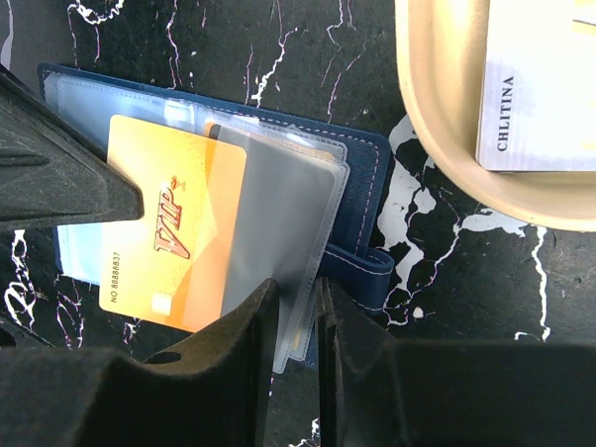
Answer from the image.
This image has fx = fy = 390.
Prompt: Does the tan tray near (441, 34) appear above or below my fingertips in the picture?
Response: above

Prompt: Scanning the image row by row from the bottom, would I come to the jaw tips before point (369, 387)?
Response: no

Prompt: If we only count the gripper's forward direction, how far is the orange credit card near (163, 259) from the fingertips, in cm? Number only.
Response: 1.6

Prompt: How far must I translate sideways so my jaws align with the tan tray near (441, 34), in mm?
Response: 42 to the right

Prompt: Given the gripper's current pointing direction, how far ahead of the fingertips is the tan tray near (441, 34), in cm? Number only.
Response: 2.7

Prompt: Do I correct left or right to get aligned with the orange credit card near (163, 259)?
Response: left

